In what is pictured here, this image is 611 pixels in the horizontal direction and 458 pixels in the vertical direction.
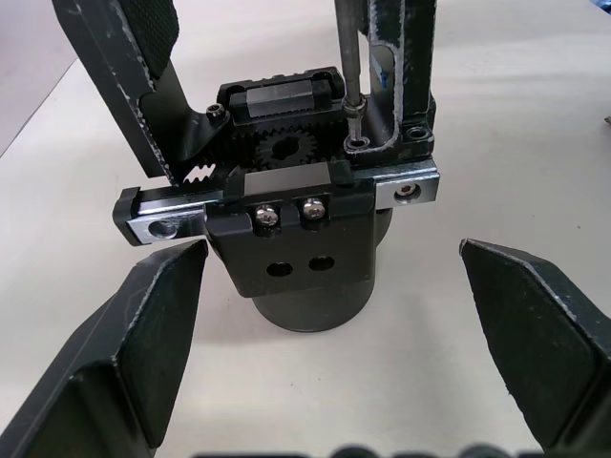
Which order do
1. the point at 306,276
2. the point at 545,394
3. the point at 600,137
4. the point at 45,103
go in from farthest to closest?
the point at 45,103
the point at 600,137
the point at 306,276
the point at 545,394

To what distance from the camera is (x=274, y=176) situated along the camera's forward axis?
8.2 centimetres

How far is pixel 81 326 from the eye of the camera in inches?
2.53

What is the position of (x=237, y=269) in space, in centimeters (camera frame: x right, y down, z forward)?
(-1.5, 0.9, 8.6)

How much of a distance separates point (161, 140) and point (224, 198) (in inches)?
0.79

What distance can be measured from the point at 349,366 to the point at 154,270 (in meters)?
0.071

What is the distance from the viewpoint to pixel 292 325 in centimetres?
12.6

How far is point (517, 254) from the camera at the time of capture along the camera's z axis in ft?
0.263

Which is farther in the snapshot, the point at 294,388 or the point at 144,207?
the point at 294,388

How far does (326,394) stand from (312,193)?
6.9 cm

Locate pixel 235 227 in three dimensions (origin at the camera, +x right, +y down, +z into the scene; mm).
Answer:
(-14, 0, 77)

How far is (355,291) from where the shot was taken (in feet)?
0.384

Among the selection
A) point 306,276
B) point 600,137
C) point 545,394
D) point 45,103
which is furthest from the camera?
point 45,103

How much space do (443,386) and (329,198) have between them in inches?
2.83

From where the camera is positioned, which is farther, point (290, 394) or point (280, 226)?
point (290, 394)

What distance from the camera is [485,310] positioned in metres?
0.088

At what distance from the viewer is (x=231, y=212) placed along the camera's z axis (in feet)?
0.255

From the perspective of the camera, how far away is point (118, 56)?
0.064 meters

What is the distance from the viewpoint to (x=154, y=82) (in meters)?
0.068

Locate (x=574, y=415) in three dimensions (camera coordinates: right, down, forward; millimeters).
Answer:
(45, 31, 62)

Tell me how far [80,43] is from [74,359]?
52 millimetres

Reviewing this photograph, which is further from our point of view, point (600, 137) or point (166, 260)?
point (600, 137)

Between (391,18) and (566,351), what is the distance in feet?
0.211
